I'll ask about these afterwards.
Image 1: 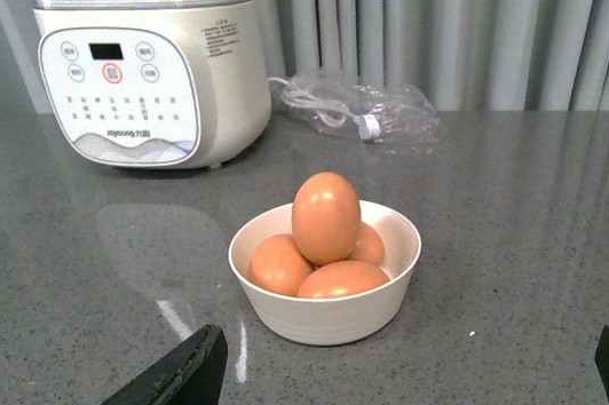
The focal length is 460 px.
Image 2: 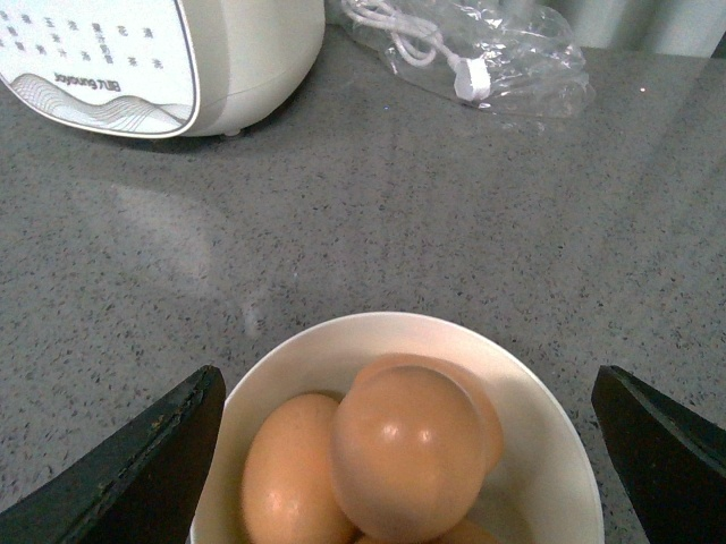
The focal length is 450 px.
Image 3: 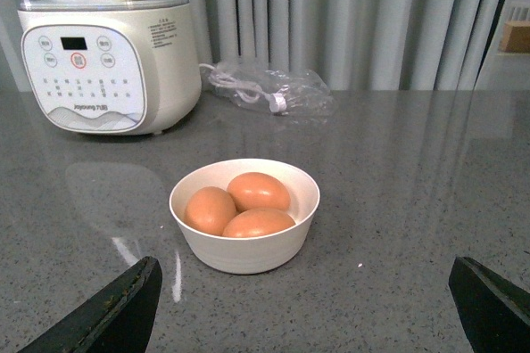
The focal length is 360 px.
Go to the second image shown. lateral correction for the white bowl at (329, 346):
left
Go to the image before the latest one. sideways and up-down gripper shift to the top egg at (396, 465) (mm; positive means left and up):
[1, -18]
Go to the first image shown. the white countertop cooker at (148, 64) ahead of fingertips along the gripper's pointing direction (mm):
361
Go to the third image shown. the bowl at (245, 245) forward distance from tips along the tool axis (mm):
111
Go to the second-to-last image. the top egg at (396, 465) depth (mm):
102
